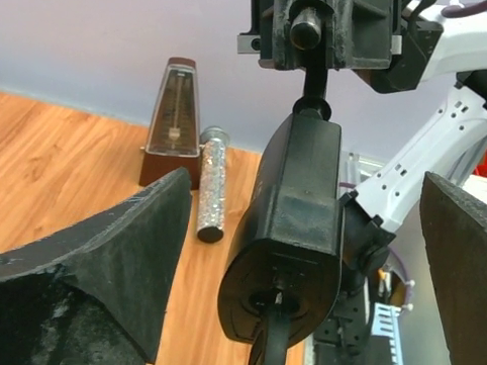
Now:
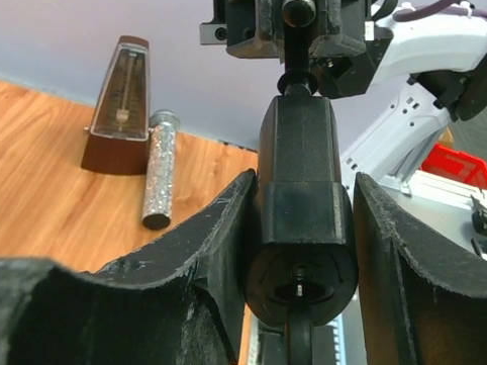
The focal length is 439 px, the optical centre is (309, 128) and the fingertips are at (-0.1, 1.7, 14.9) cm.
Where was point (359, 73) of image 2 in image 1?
[409, 66]
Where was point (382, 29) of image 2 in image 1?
[431, 23]
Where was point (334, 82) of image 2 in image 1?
[385, 76]
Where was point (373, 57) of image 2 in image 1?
[423, 49]
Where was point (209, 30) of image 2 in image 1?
[246, 41]
